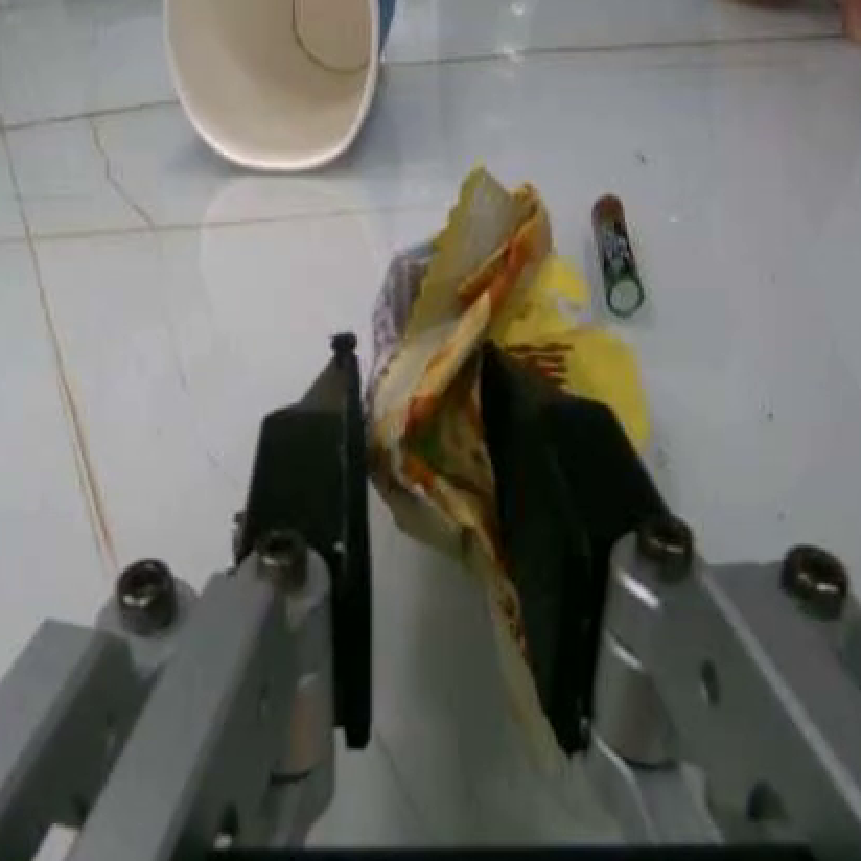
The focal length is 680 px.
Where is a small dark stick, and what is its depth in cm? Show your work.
Position in the image: (613, 251)
Opposite edges: (603, 197), (629, 316)
Size in the image = √((629 − 603)² + (316 − 197)²) = 122 px
Real size ≈ 4.1 cm
Distance from the camera = focal length × real size / size in the image = 680 × 4.1 / 122 = 22.9 cm
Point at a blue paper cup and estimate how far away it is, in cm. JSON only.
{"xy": [274, 24], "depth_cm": 34.7}
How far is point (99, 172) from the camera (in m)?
0.321
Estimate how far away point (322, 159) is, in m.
0.293
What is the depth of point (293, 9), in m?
0.353
